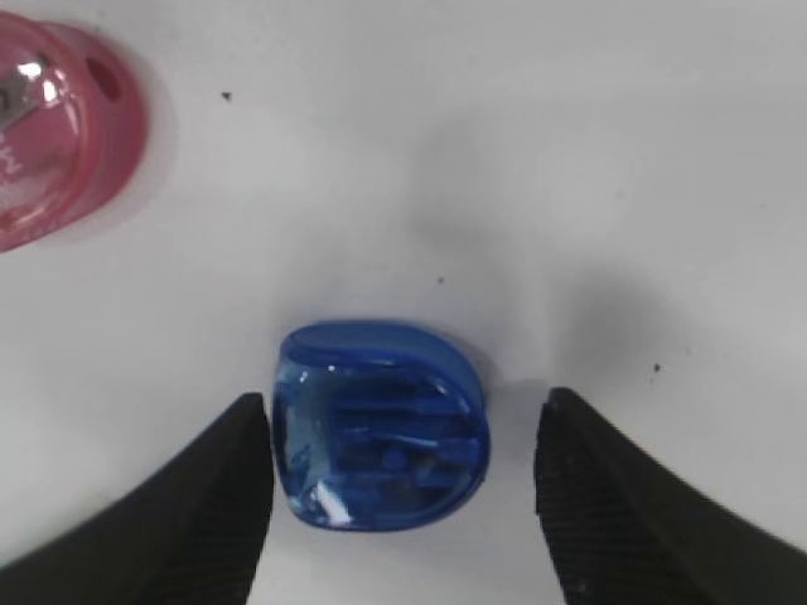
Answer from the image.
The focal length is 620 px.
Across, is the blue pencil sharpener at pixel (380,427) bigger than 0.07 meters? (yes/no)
no
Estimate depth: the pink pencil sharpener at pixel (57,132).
0.104 meters
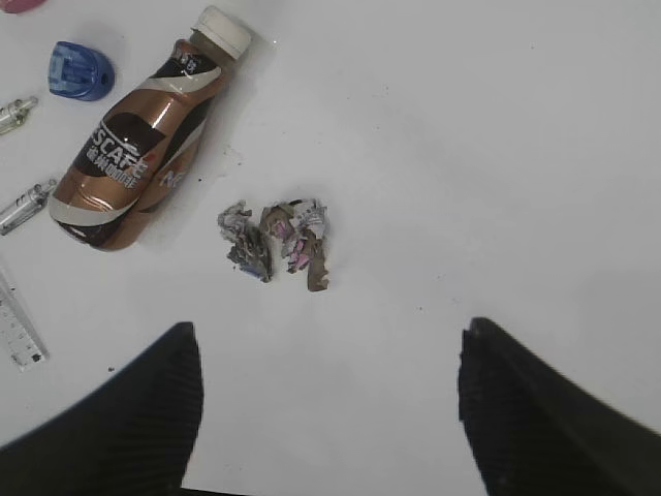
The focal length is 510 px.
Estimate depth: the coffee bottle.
0.302 meters
